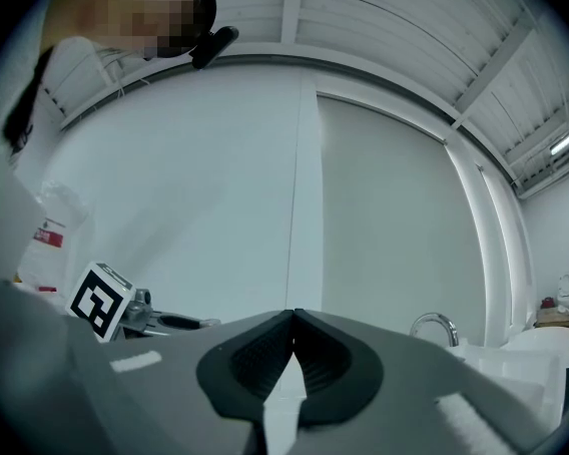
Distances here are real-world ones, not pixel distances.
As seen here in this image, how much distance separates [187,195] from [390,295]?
91.4 centimetres

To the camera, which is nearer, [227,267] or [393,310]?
[227,267]

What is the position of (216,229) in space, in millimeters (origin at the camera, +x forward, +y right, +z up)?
(428, -199, -4)

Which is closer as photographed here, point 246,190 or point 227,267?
point 227,267

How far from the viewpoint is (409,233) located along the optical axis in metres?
0.68

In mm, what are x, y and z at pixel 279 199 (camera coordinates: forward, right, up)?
(473, -15, 87)

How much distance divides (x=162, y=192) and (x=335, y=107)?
1.27 meters

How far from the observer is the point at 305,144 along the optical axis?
56.3 centimetres

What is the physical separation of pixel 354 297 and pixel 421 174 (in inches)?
40.69

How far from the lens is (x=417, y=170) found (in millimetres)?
851

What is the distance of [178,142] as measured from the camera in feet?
1.76

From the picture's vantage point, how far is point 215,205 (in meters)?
0.45

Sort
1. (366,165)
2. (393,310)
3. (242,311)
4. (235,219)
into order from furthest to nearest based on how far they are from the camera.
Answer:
(366,165) → (393,310) → (235,219) → (242,311)

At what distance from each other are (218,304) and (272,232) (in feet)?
0.82

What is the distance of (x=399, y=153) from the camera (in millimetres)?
883

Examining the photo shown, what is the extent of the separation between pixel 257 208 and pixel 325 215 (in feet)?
1.08

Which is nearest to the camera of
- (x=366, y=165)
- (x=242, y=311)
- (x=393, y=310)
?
(x=242, y=311)

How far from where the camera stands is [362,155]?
32.29 inches

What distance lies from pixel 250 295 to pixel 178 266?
0.23m

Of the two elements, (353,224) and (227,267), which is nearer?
(227,267)

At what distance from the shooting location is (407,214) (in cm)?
71.4

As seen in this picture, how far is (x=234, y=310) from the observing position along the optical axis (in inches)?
14.14

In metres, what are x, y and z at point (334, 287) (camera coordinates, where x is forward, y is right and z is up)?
(0.565, 0.198, -0.241)
